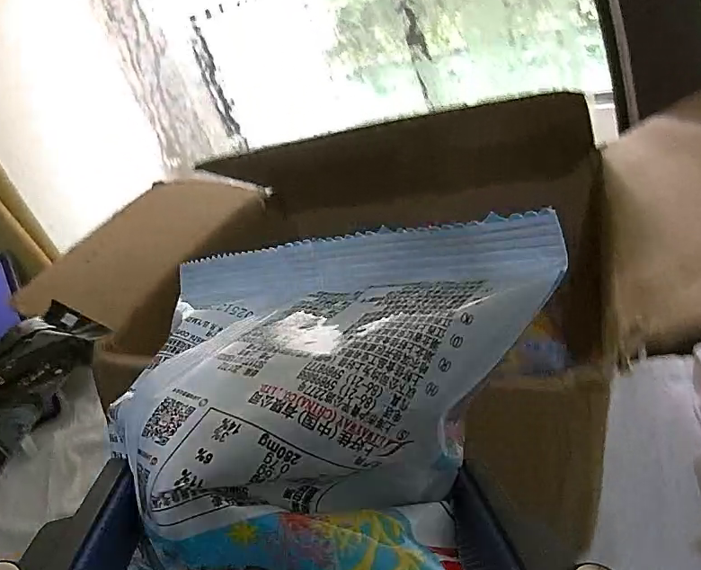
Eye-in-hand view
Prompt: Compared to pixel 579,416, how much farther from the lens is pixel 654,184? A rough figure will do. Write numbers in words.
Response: seventy-four millimetres

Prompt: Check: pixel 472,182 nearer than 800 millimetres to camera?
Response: yes

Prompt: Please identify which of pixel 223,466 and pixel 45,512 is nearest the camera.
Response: pixel 223,466

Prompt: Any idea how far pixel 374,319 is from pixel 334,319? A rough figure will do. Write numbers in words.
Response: nine millimetres

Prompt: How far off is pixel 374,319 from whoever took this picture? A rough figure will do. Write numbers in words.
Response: one hundred millimetres

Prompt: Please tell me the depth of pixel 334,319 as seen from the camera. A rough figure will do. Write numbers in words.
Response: one hundred five millimetres

